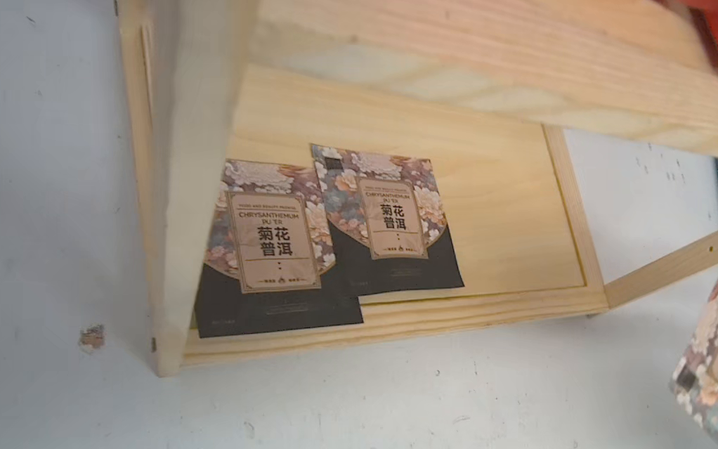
[request] For the surface at (586,278) and the surface at (61,53), whose distance to the camera is larger?
[reply] surface at (586,278)
[request] Check whether the distance from the camera to the surface at (231,88) is below 16 cm.
[reply] Yes
[request] Going by depth from the camera, is the surface at (513,433) the nearer one relative to the surface at (10,322)?
[reply] No
